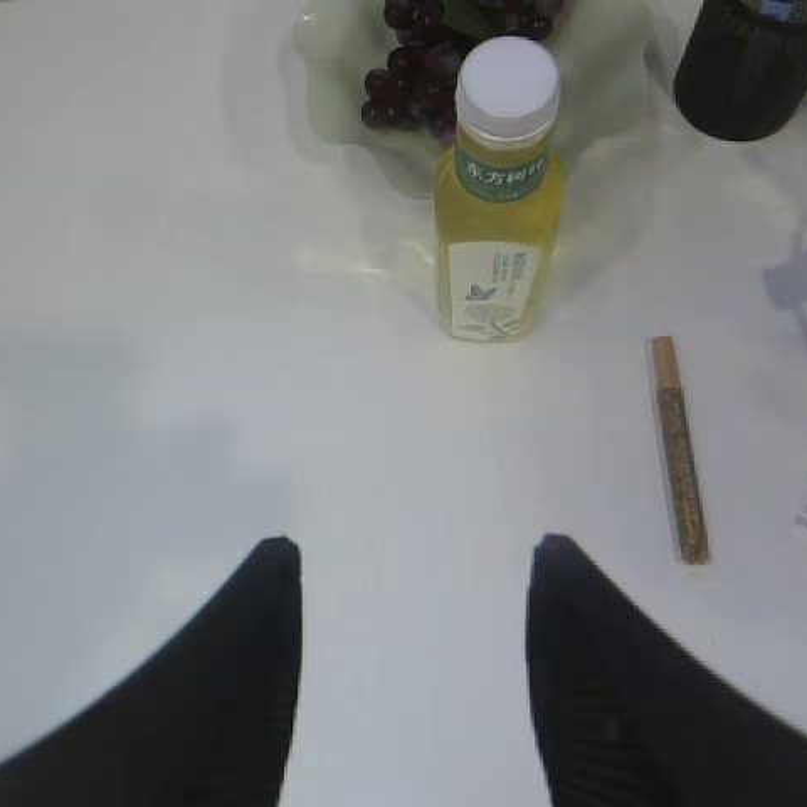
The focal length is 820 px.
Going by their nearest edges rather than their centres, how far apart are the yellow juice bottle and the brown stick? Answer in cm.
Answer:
7.3 cm.
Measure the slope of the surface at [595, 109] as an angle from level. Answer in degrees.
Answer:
51 deg.
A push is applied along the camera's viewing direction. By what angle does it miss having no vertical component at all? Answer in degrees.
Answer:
72 deg.
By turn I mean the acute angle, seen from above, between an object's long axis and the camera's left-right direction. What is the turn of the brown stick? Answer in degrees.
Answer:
88 deg.
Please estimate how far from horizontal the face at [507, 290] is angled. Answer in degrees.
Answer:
90 deg.
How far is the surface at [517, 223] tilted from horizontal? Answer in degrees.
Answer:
64 deg.
